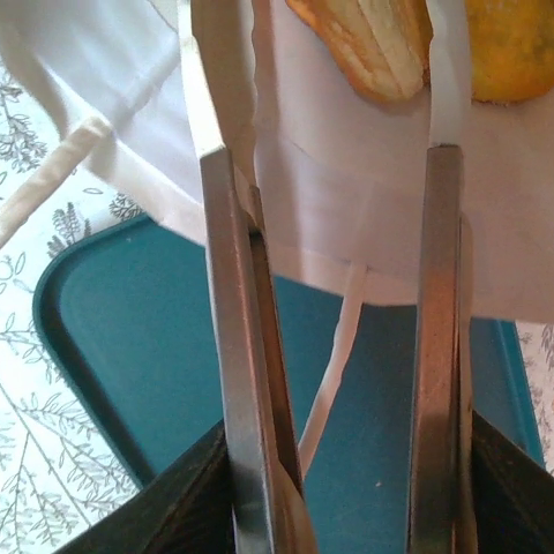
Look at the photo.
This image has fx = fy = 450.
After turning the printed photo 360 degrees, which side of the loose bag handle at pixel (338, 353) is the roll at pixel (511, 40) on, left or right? right
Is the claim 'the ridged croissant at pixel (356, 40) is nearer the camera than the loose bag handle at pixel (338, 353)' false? no
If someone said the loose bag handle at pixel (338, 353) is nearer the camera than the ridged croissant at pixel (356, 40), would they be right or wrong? wrong
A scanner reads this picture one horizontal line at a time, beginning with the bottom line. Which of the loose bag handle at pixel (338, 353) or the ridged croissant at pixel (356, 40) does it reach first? the loose bag handle
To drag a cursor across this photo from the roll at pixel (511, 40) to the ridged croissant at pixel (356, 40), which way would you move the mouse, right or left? left
